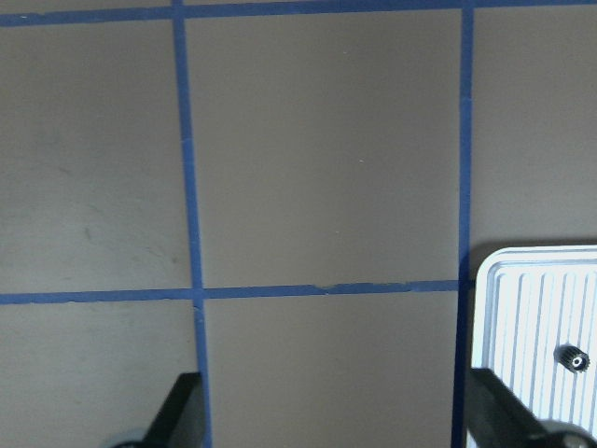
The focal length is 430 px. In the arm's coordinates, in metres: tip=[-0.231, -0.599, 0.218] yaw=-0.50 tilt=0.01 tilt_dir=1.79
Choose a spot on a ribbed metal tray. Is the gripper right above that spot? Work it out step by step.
Ribbed metal tray: at (535, 296)
Where the gripper would land: (315, 261)
Offset right in the picture ≈ 0.200 m
Offset up in the picture ≈ -0.039 m
Picture right, in the arm's axes = (cos(yaw), sin(yaw)) = (cos(-0.50), sin(-0.50)) = (0.878, -0.479)
Picture up, in the arm's axes = (-sin(yaw), cos(yaw)) = (0.479, 0.878)
Move = offset right · picture right + offset up · picture up = 0.200 · (0.878, -0.479) + (-0.039) · (0.479, 0.878) = (0.157, -0.130) m
Goal = tip + move = (-0.231, -0.599) + (0.157, -0.130) = (-0.074, -0.729) m
Length of the move = √(0.157² + (-0.130)²) = 0.204 m
Lined up (within 0.02 m)? 0.204 ≥ 0.02, so no
